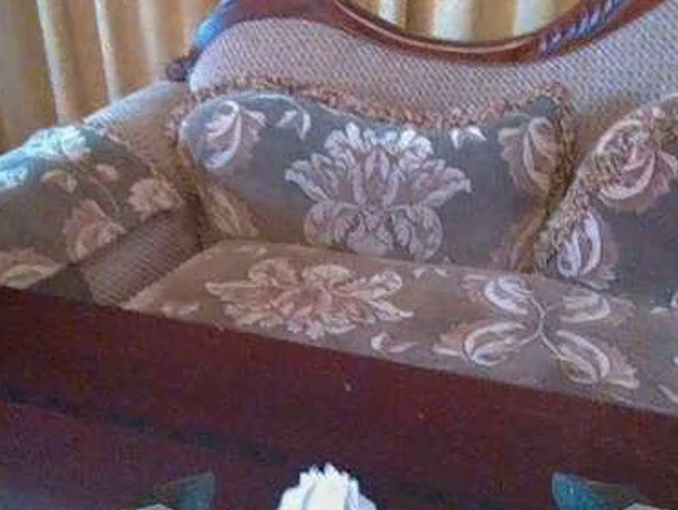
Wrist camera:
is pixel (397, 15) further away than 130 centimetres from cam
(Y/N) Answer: Y
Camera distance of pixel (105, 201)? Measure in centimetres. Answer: Roughly 117 centimetres.
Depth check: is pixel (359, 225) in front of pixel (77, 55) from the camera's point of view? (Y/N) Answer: Y
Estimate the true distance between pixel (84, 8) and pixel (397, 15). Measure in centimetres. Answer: Roughly 95 centimetres.
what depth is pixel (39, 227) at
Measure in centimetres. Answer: I'd estimate 104 centimetres.
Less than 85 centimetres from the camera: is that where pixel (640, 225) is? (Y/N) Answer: N
